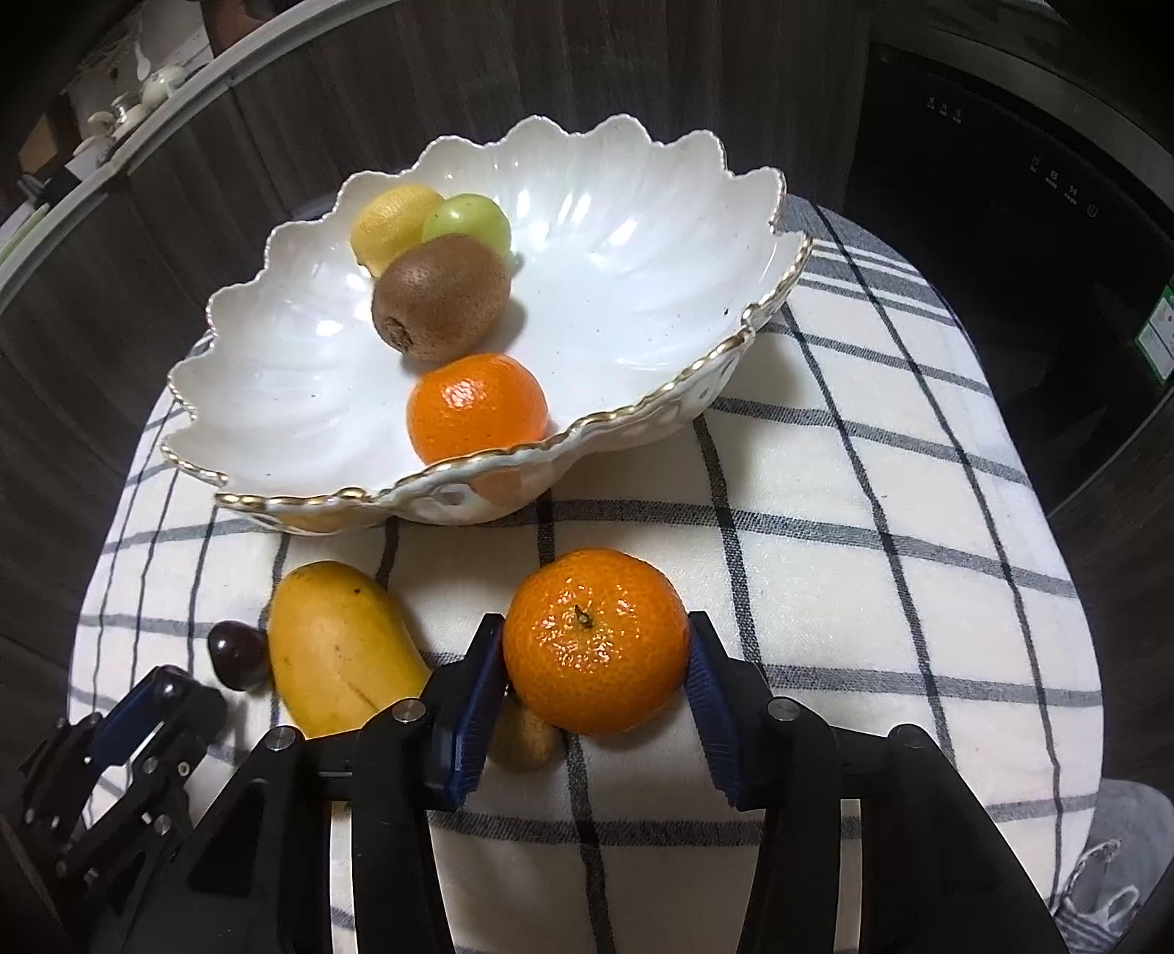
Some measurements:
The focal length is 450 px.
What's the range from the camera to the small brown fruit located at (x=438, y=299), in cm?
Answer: Depth: 15.4 cm.
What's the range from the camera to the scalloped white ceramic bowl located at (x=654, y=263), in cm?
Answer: Depth: 20.2 cm.
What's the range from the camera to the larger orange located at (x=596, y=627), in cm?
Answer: Depth: 9.4 cm.
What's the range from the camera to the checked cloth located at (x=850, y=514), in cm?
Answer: Depth: 14.4 cm.
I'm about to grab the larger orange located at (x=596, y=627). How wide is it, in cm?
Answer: Close to 4.3 cm.
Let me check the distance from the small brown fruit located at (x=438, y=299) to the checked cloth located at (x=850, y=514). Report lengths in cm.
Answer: About 17.3 cm.
